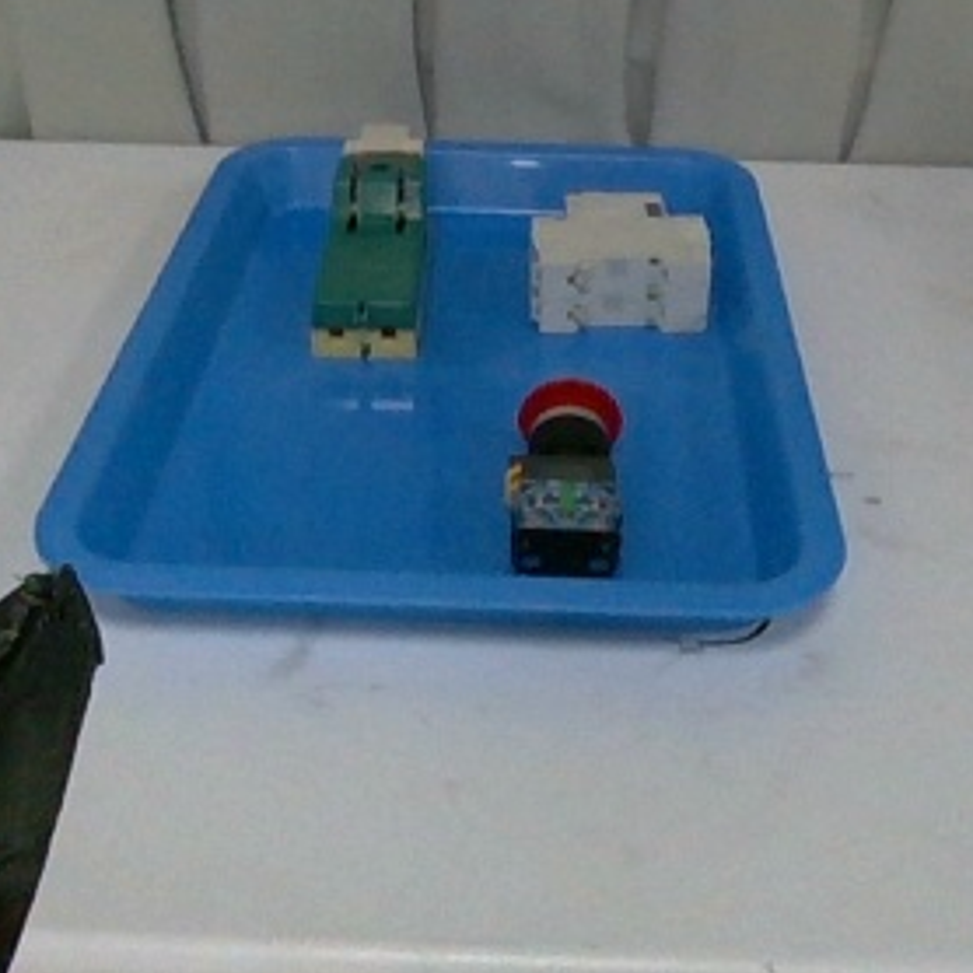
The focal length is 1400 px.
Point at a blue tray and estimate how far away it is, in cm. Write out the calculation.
Location: (215, 488)
Endpoints: (116, 360), (811, 400)
Span in pixels = √((811 - 116)² + (400 - 360)²) = 696 px
True span ≈ 26.4 cm
Distance = focal length · true span / span in pixels = 1400 · 26.4 / 696 = 53.1 cm
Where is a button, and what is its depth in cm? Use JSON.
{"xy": [572, 477], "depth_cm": 47.2}
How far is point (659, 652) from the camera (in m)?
0.453
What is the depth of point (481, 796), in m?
0.403
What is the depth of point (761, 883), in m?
0.380
